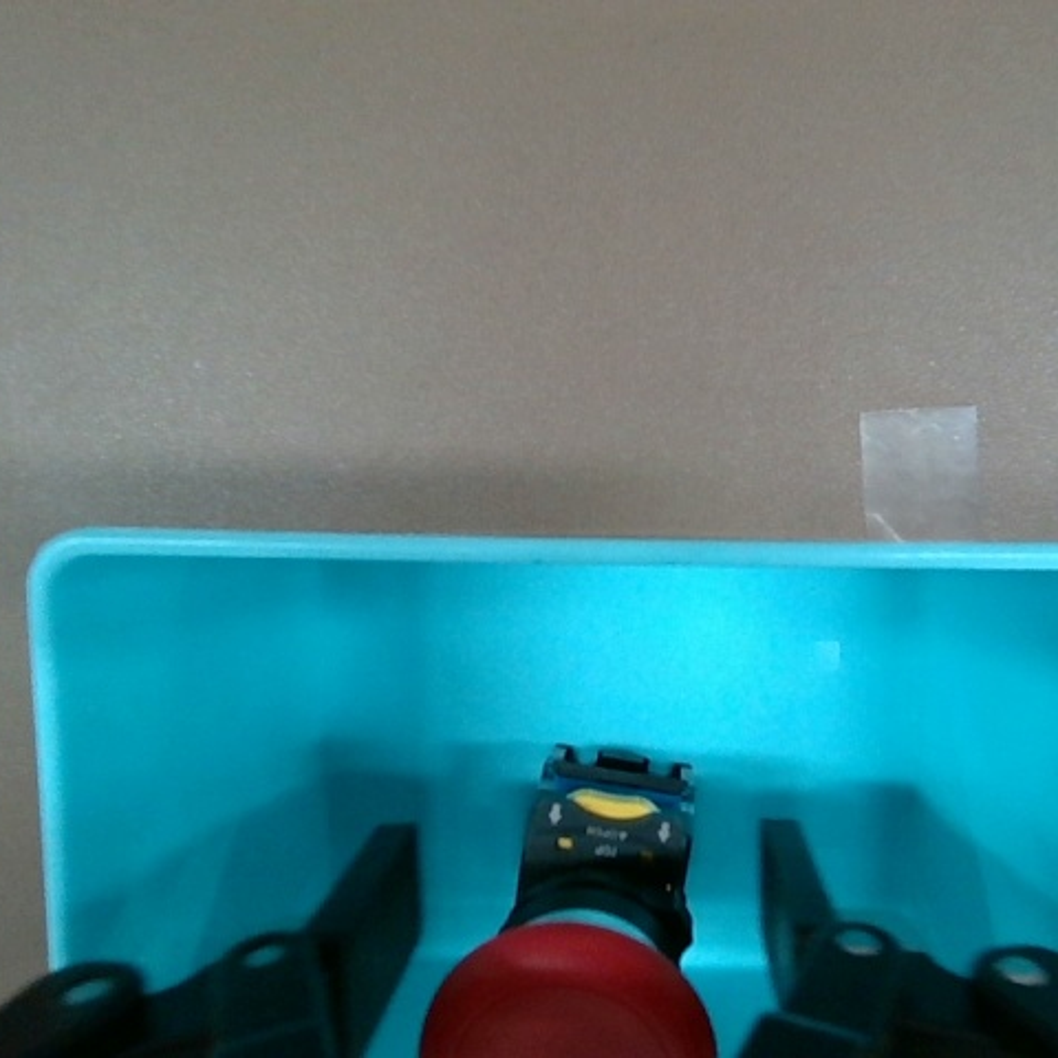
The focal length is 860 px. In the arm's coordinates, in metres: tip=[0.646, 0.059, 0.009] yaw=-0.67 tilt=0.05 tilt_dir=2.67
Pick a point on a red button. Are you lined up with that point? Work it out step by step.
Red button: at (552, 990)
Spot straight below the gripper: (600, 819)
Offset right in the picture ≈ 0.003 m
Offset up in the picture ≈ 0.015 m, after correcting for the viewing angle (in raw pixels, the point is below the landing spot)
Picture right, in the arm's axes = (cos(yaw), sin(yaw)) = (cos(-0.67), sin(-0.67)) = (0.784, -0.621)
Picture up, in the arm's axes = (-sin(yaw), cos(yaw)) = (0.621, 0.784)
Move = offset right × picture right + offset up × picture up = 0.003 × (0.784, -0.621) + 0.015 × (0.621, 0.784) = (0.012, 0.010) m
Target = tip + move = (0.646, 0.059) + (0.012, 0.010) = (0.658, 0.069) m
Distance to move = √(0.012² + 0.010²) = 0.016 m
Lined up (within 0.02 m)? 0.016 < 0.02, so yes
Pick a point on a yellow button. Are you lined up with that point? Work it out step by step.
Yellow button: at (609, 805)
Spot straight below the gripper: (600, 819)
Offset right in the picture ≈ 0.007 m
Offset up in the picture ≈ 0.021 m
Picture right, in the arm's axes = (cos(yaw), sin(yaw)) = (cos(-0.67), sin(-0.67)) = (0.784, -0.621)
Picture up, in the arm's axes = (-sin(yaw), cos(yaw)) = (0.621, 0.784)
Move = offset right × picture right + offset up × picture up = 0.007 × (0.784, -0.621) + 0.021 × (0.621, 0.784) = (0.019, 0.012) m
Target = tip + move = (0.646, 0.059) + (0.019, 0.012) = (0.665, 0.071) m
Distance to move = √(0.019² + 0.012²) = 0.022 m
Lined up (within 0.02 m)? 0.022 ≥ 0.02, so no
